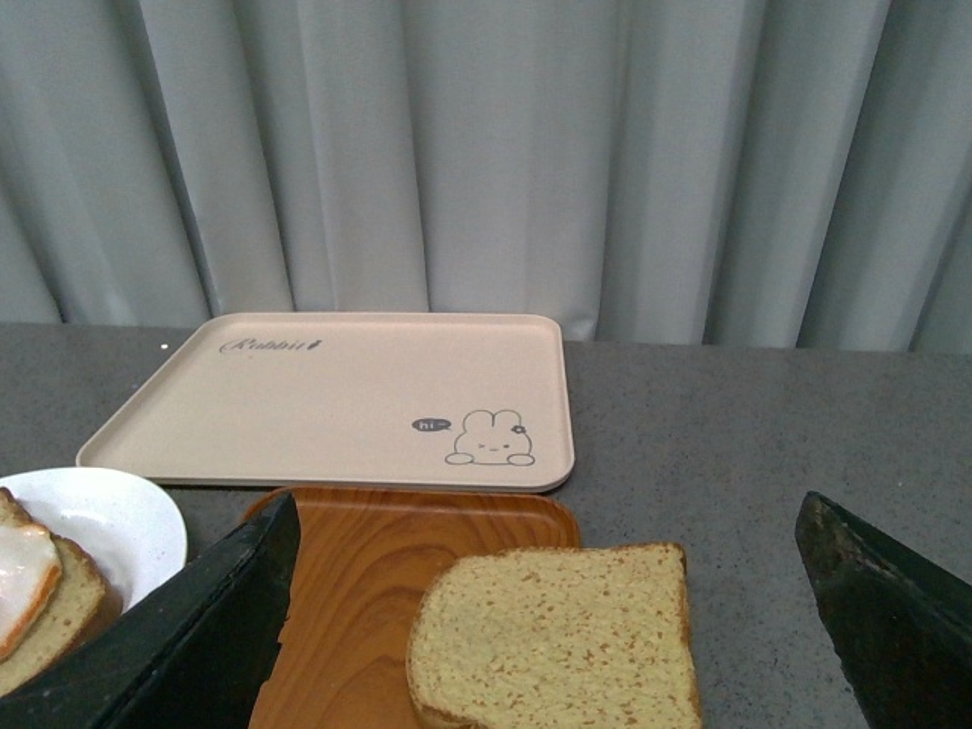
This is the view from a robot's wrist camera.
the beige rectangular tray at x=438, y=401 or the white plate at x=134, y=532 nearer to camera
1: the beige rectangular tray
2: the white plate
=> 2: the white plate
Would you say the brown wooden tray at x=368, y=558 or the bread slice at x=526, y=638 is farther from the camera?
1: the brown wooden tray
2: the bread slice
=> 1: the brown wooden tray
